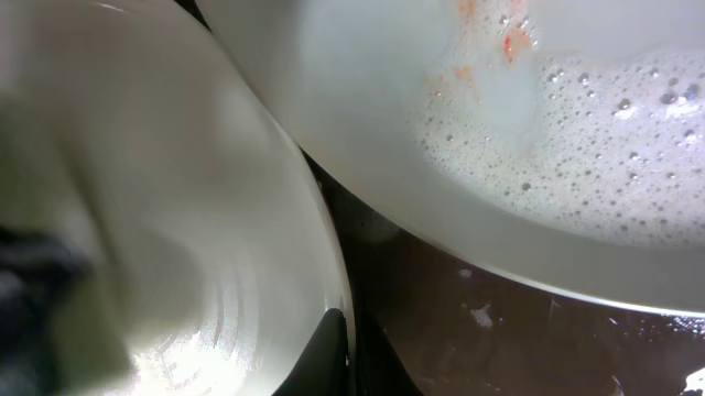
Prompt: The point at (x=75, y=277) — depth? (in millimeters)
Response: Maybe 122 mm.

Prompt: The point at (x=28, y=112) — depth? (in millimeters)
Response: Maybe 118 mm.

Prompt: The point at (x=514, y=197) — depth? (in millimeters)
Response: Maybe 82 mm.

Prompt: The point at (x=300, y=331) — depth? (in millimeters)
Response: Maybe 106 mm.

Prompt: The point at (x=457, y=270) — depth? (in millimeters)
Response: Maybe 92 mm.

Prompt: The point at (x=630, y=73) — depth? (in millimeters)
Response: Maybe 72 mm.

